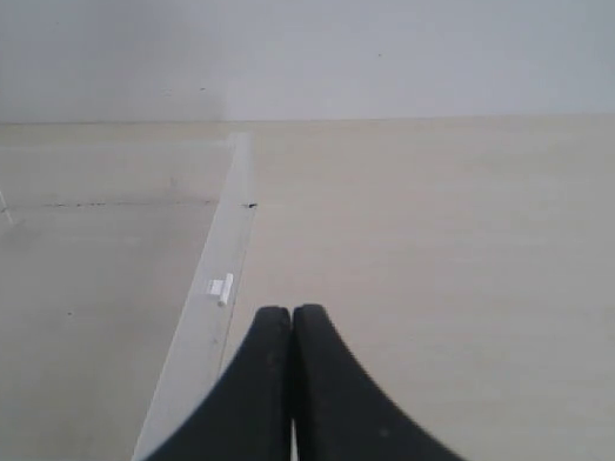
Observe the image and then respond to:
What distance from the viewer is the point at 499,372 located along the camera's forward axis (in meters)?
0.359

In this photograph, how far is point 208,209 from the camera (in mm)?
515

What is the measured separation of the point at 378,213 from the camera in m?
0.511

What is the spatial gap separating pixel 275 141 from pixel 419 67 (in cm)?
18.5

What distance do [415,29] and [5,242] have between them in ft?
1.517

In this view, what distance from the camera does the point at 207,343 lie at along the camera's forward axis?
0.336 m

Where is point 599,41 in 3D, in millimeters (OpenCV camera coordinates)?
(317, -206, 639)

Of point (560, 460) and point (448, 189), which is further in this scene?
point (448, 189)

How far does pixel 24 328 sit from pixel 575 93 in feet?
2.023

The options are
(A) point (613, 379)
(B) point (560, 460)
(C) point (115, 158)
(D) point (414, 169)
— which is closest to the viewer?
(B) point (560, 460)

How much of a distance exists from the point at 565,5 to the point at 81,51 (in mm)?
533

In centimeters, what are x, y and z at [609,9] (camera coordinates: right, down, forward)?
(31.9, -23.3, 61.7)

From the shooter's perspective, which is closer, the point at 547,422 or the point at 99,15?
the point at 547,422

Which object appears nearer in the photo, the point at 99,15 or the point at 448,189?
the point at 448,189

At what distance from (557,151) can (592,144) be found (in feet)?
0.142

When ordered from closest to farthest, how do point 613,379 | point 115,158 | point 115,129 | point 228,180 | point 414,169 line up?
point 613,379 < point 228,180 < point 115,158 < point 414,169 < point 115,129

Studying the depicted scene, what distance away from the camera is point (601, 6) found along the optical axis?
0.615 m

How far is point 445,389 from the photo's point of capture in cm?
34.7

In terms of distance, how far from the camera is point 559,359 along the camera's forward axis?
14.44 inches

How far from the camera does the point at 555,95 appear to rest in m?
0.679

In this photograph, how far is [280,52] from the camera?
0.648 metres

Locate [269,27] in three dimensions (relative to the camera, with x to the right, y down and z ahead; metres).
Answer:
(-0.042, -0.225, 0.630)

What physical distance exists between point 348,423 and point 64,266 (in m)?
0.421
